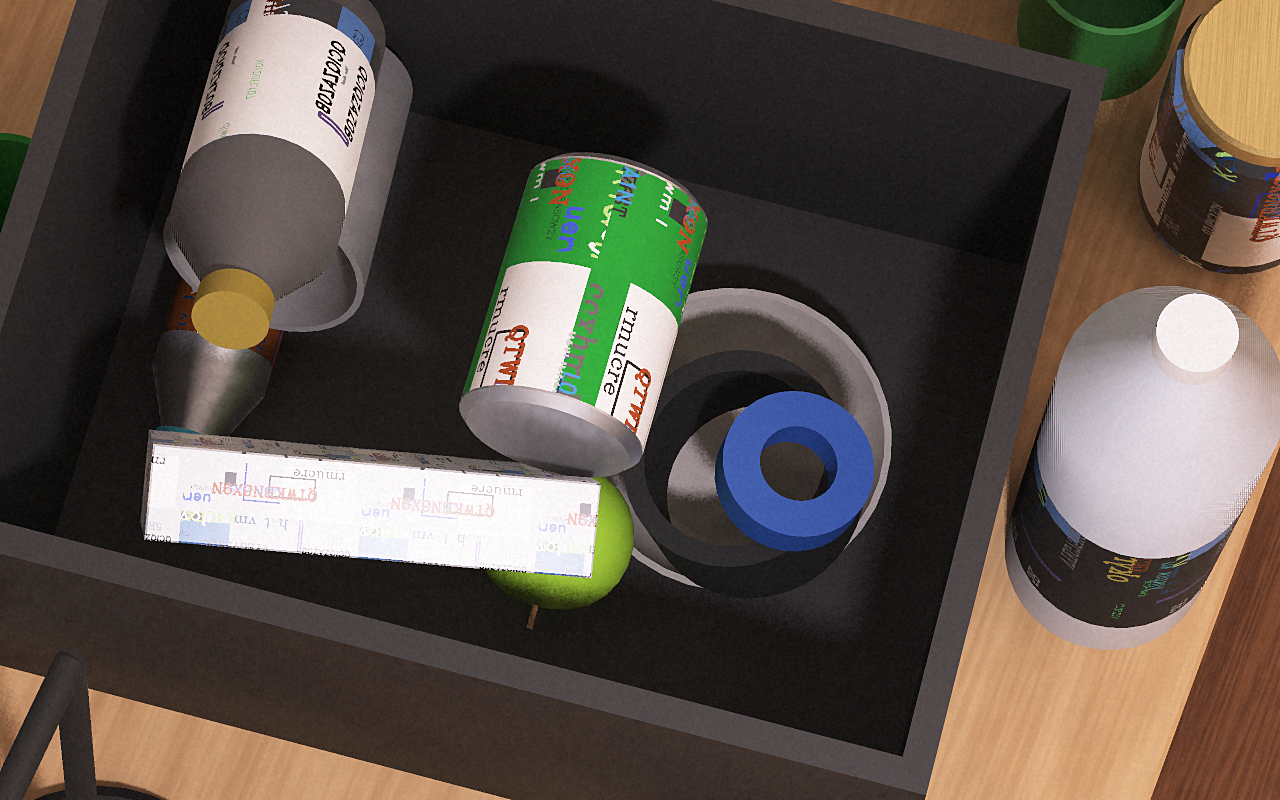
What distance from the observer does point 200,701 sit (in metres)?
1.80

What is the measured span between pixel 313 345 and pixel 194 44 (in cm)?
14.3

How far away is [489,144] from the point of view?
1.91 m

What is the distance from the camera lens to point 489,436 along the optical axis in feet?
5.53

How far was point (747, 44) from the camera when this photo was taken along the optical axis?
1.73 metres

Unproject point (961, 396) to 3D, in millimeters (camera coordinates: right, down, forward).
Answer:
(140, -2, 1875)

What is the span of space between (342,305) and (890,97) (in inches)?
9.77

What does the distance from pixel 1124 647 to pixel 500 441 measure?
1.047 ft

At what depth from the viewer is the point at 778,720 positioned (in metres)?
1.83

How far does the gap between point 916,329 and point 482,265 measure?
0.19 m

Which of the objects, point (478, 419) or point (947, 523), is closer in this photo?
point (478, 419)

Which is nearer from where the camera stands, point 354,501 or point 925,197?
point 354,501

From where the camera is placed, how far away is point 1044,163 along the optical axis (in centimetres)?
176.8

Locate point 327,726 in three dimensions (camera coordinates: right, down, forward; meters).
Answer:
(-0.130, 0.135, 1.780)

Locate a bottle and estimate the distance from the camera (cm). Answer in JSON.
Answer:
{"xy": [1142, 465], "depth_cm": 161.1}

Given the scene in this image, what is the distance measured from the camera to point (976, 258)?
1.89m

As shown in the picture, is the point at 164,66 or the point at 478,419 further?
the point at 164,66

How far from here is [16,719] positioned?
1835 mm
